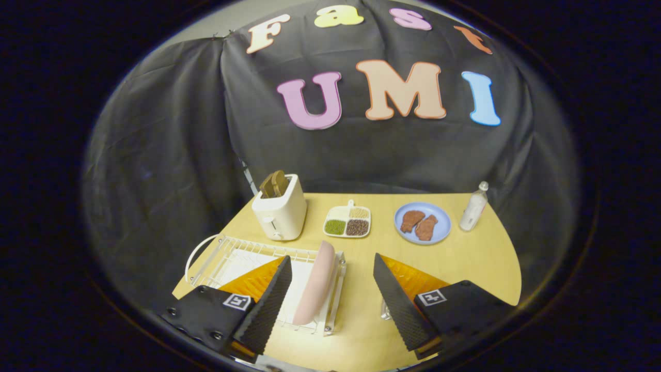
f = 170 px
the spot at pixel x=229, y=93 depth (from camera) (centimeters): 62.3
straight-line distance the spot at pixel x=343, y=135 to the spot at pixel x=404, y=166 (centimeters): 31.6
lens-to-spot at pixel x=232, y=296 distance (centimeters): 6.0
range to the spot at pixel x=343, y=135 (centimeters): 71.0
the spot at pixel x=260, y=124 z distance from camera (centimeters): 75.2
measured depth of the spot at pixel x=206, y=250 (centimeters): 48.3
